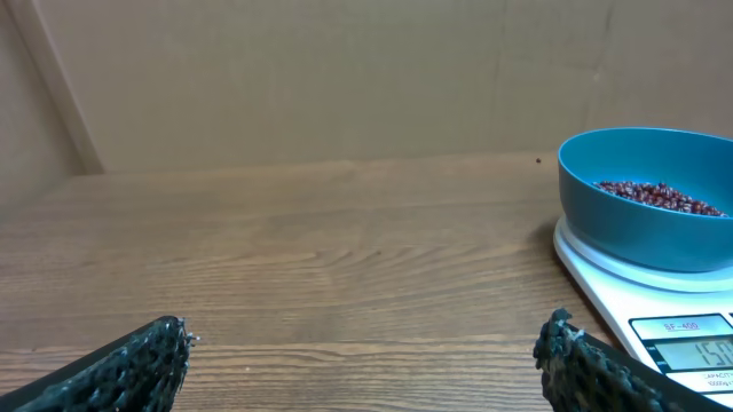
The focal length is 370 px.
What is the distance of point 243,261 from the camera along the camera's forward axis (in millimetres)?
397

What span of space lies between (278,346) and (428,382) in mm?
120

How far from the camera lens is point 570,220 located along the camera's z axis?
0.326 metres

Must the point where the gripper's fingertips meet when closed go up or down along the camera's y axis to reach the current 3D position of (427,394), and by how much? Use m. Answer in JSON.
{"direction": "down", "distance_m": 0.093}

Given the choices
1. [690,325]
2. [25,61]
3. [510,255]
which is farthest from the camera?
[25,61]

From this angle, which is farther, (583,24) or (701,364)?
(583,24)

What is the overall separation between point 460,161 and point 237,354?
41.6 cm

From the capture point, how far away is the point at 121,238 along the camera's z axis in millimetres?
457

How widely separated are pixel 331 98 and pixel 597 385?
0.542 metres

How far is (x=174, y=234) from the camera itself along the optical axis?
455 mm

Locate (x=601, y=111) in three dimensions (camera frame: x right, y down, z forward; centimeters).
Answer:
(36.1, -14.8, 56.9)

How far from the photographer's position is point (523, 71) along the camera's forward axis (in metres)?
0.542

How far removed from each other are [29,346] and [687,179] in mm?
615

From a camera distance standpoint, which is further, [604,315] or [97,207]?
[97,207]

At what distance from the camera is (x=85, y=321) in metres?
0.337

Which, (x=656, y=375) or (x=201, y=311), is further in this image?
(x=201, y=311)

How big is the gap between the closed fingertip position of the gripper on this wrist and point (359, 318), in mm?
228

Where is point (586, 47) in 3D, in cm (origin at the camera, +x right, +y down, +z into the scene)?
(31.0, -22.7, 52.3)

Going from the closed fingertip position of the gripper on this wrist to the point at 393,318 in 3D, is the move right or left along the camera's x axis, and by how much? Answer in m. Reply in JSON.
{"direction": "right", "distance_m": 0.022}

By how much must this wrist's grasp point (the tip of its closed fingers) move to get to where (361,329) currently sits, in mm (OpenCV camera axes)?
(-5, 66, 210)

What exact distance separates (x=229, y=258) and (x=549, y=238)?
0.342 meters

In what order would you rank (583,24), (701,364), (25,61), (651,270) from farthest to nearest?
(25,61)
(583,24)
(651,270)
(701,364)

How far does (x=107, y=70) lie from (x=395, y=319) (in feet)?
1.852

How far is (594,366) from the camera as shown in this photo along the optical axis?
7.6cm

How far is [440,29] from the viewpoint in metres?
0.515

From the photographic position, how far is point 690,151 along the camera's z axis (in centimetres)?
34.7

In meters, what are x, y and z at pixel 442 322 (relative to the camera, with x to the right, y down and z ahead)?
(0.061, 0.094, 0.304)
